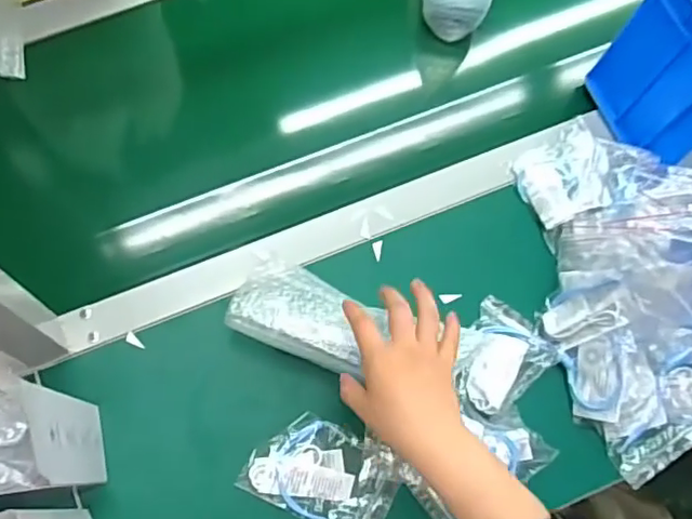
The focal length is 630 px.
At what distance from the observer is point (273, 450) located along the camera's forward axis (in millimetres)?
544

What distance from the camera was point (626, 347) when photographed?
0.581 m

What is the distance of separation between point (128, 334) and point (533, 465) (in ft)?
1.264

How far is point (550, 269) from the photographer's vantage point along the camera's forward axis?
2.106 ft

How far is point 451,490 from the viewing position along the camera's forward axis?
417mm

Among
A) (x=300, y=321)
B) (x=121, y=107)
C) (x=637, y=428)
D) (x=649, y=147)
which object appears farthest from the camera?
(x=121, y=107)

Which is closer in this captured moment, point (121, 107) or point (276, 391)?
point (276, 391)

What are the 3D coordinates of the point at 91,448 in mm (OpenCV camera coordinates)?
(-211, 157, 486)

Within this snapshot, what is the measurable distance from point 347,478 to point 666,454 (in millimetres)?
290

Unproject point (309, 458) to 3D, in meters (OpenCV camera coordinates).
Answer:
(-0.034, 0.179, 0.544)

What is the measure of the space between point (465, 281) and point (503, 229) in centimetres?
6.8

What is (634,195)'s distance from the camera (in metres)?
0.607

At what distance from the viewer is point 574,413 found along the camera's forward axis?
23.32 inches

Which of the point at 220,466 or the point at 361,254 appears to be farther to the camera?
the point at 361,254

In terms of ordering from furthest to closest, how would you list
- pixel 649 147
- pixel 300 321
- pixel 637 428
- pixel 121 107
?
1. pixel 121 107
2. pixel 649 147
3. pixel 637 428
4. pixel 300 321

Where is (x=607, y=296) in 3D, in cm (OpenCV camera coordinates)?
(22.4, 3.6, 57.6)

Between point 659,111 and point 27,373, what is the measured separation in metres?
0.635

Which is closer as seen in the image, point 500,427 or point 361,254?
point 500,427

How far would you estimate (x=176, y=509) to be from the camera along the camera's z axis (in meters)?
0.537

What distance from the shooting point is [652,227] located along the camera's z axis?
57.6cm

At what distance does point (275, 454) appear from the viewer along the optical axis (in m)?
0.542

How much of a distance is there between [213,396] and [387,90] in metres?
0.848

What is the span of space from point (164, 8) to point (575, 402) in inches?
26.45
